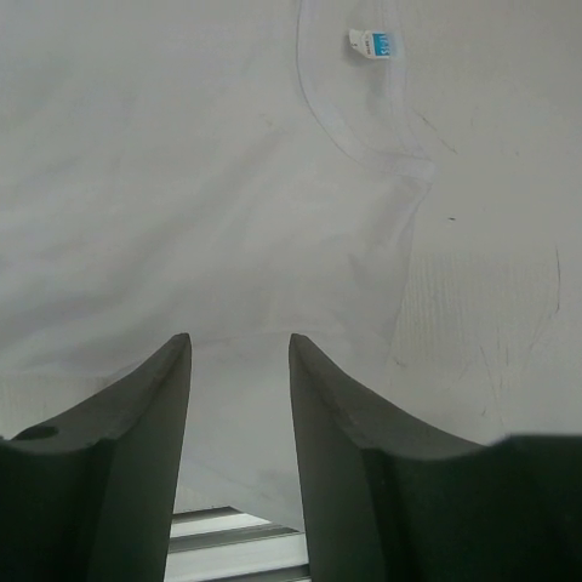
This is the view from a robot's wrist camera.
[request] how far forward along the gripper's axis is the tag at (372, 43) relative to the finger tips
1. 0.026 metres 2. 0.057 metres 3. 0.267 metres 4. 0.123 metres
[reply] 3
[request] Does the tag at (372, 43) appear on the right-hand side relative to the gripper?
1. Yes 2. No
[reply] 1
